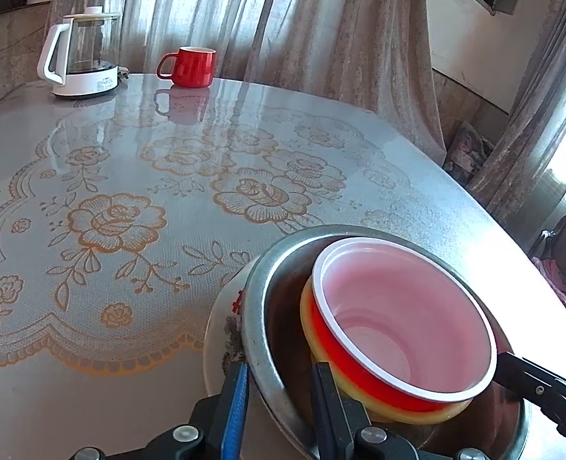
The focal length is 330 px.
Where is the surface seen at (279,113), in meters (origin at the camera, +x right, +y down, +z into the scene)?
(-0.006, -0.233, 0.624)

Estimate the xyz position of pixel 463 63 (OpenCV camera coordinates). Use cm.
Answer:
(143.1, -141.5, 210.9)

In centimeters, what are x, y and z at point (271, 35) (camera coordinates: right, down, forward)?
(-5.9, -110.6, 161.1)

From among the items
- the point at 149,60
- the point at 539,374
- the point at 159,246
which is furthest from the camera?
the point at 149,60

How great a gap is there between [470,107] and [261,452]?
9.999 feet

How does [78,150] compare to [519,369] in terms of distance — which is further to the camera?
[78,150]

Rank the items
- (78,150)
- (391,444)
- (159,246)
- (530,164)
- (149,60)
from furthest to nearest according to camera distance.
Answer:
(530,164) > (149,60) > (78,150) > (159,246) > (391,444)

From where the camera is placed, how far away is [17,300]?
0.558 feet

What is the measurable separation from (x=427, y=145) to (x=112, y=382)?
7.155ft

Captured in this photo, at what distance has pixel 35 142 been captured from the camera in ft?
1.12

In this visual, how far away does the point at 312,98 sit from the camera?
0.81m

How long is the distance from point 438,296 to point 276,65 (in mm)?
1847

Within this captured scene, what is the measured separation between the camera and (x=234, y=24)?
1.54 metres

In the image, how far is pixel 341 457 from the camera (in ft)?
0.20

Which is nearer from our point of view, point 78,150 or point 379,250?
point 379,250

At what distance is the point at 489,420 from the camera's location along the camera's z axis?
5.16 inches

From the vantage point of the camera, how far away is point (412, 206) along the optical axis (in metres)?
0.46

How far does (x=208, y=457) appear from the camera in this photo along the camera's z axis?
61mm

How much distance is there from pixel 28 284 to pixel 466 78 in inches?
116.36

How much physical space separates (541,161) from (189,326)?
252.4cm

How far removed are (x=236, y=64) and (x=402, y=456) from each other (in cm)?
194.0

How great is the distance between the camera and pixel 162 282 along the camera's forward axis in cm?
22.3

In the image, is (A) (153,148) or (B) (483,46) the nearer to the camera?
(A) (153,148)
